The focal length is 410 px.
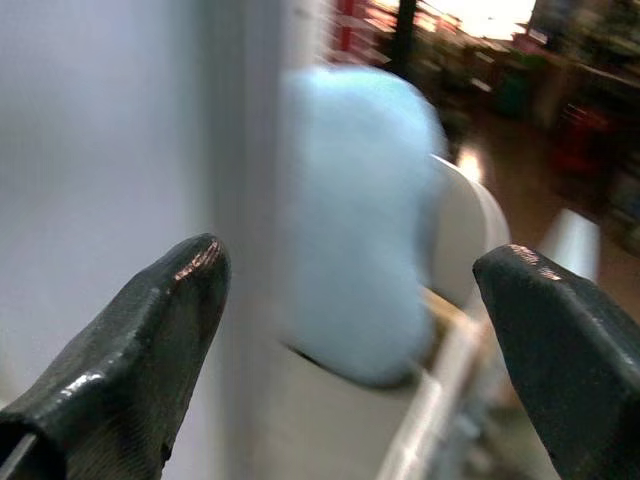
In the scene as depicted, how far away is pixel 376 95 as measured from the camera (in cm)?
53.6

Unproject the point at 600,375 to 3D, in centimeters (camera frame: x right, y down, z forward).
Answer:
(4.3, 2.1, 6.1)

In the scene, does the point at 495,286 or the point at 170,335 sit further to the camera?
the point at 495,286

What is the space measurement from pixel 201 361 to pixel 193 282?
0.019m

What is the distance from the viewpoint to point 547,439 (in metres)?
0.074

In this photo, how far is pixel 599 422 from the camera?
6.2 centimetres

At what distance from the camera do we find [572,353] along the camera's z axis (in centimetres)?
6.7

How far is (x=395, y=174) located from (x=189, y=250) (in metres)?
0.471

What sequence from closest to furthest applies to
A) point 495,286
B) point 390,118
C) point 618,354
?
point 618,354 < point 495,286 < point 390,118

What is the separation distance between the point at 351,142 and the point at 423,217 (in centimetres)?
14.7

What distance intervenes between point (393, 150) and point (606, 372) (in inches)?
19.22

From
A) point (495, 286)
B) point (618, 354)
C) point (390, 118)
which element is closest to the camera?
point (618, 354)

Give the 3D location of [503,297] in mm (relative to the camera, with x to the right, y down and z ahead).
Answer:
(42, 14, 91)

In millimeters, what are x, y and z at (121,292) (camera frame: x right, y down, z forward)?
(-35, 10, 71)

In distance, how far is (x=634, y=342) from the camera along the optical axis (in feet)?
0.202

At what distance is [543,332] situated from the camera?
75mm

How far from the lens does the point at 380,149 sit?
20.90 inches

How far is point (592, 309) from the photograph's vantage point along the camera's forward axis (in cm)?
6.8

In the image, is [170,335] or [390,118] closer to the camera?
[170,335]

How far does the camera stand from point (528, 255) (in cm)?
8.9

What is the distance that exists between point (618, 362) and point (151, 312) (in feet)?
0.236
